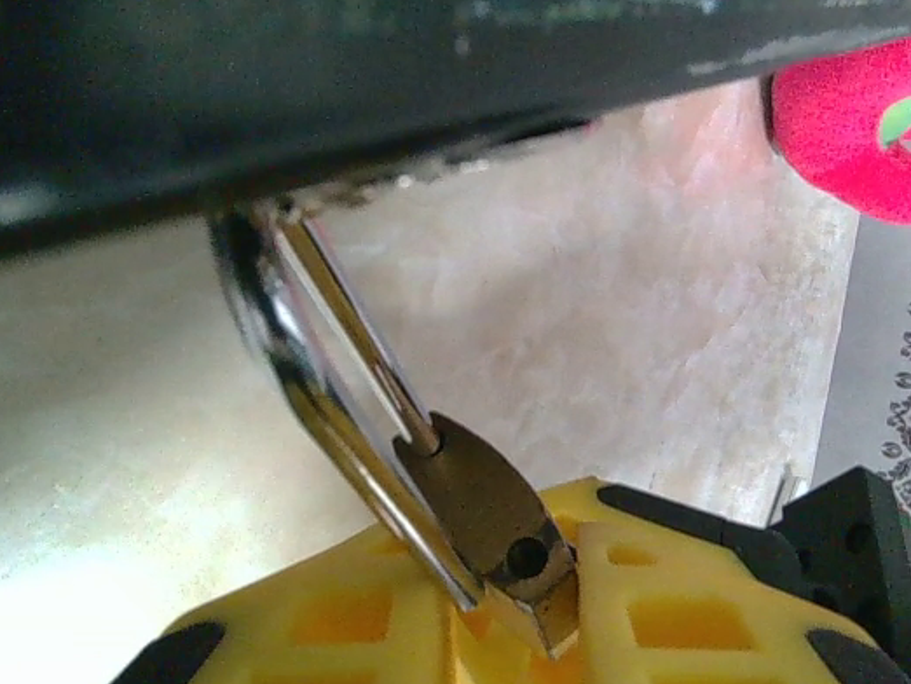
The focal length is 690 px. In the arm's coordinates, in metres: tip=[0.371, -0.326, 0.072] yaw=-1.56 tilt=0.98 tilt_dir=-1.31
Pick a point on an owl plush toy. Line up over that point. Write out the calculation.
Owl plush toy: pixel (847, 110)
Where the gripper would land: (264, 445)
Gap right in the picture ≈ 0.242 m
Gap up in the picture ≈ 0.062 m
Picture right, in the arm's axes = (cos(yaw), sin(yaw)) = (cos(-1.56), sin(-1.56)) = (0.011, -1.000)
Picture up, in the arm's axes = (-sin(yaw), cos(yaw)) = (1.000, 0.011)
Move = gap right × picture right + gap up × picture up = 0.242 × (0.011, -1.000) + 0.062 × (1.000, 0.011) = (0.065, -0.241) m
Goal = tip + move = (0.371, -0.326) + (0.065, -0.241) = (0.436, -0.567) m
Distance to move = √(0.065² + (-0.241)²) = 0.250 m
Already lined up (within 0.02 m)? 0.250 ≥ 0.02, so no
